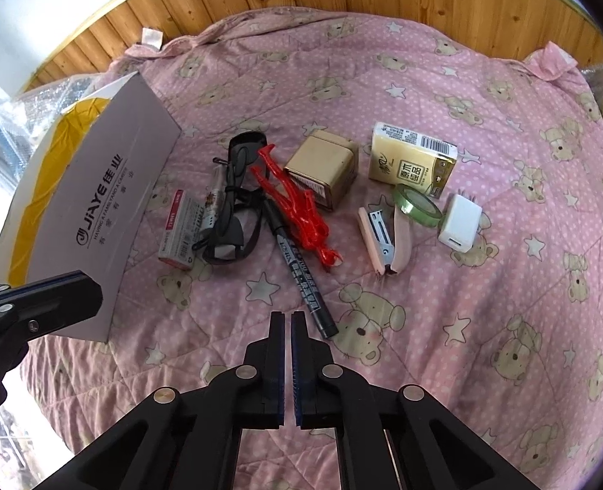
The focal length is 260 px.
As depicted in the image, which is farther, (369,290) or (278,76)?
(278,76)

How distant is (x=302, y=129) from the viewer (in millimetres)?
275

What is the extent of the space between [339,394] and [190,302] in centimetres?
19.4

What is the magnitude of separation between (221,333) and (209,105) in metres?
0.316

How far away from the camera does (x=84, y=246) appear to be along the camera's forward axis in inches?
7.67

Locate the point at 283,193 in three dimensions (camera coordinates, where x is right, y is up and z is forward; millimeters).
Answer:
(-17, 50, 250)

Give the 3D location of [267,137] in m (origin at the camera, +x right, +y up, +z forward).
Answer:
(-0.038, 0.123, 0.282)

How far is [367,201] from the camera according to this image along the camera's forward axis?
23.2 centimetres

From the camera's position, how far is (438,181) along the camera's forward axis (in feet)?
0.671

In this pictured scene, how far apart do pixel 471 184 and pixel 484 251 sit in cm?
7.3

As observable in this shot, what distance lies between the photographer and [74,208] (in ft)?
0.585

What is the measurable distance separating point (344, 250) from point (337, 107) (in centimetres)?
18.3

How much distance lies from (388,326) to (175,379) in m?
0.195

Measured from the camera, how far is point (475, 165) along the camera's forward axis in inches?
8.91

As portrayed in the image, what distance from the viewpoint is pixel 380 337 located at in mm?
190

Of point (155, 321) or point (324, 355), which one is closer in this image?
point (324, 355)

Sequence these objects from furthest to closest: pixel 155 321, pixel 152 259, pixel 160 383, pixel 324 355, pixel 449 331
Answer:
1. pixel 152 259
2. pixel 155 321
3. pixel 160 383
4. pixel 449 331
5. pixel 324 355

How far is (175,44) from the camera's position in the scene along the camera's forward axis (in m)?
0.391

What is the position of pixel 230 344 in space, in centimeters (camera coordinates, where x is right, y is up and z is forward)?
(-6.0, -8.5, 20.7)

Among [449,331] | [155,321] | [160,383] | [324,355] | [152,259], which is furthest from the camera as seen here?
[152,259]

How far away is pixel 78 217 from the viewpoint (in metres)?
0.185

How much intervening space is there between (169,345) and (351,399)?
0.689ft

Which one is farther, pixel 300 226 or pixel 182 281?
pixel 182 281
